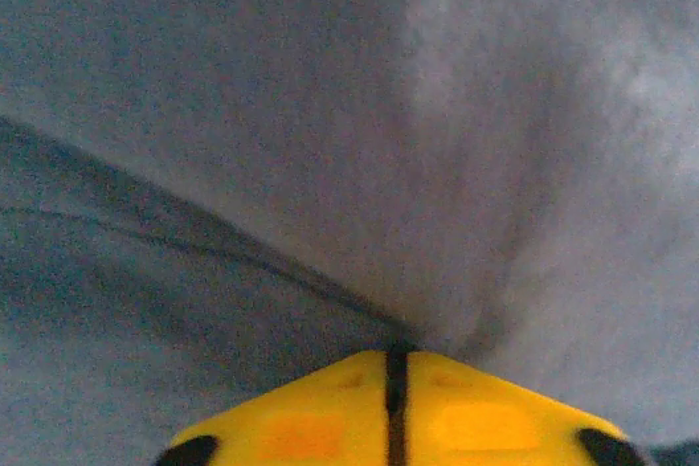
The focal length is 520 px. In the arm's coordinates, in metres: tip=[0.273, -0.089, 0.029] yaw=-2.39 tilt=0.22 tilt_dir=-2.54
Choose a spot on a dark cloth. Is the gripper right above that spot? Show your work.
Dark cloth: at (364, 66)
Spot straight below the gripper: (389, 348)
Gap right in the image ~ -0.003 m
Gap up in the image ~ 0.054 m
Image right, in the arm's axes = (cos(yaw), sin(yaw)) = (cos(-2.39), sin(-2.39)) = (-0.731, -0.683)
Image up, in the arm's axes = (-sin(yaw), cos(yaw)) = (0.683, -0.731)
Move = gap right * image right + gap up * image up = -0.003 * (-0.731, -0.683) + 0.054 * (0.683, -0.731) = (0.039, -0.037) m
New position = tip + move = (0.273, -0.089) + (0.039, -0.037) = (0.312, -0.126) m
Distance to move = sqrt(0.039**2 + (-0.037)**2) = 0.054 m
Lined up (within 0.02 m)? 0.054 >= 0.02, so no
